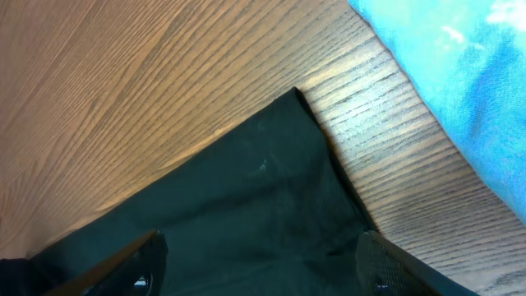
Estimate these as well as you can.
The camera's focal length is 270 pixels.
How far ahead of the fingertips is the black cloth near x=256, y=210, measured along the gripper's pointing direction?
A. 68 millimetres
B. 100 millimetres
B.
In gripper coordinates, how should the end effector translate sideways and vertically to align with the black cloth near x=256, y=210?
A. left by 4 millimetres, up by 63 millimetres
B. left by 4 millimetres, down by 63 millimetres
B.
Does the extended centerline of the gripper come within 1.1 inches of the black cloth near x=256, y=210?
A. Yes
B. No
B.
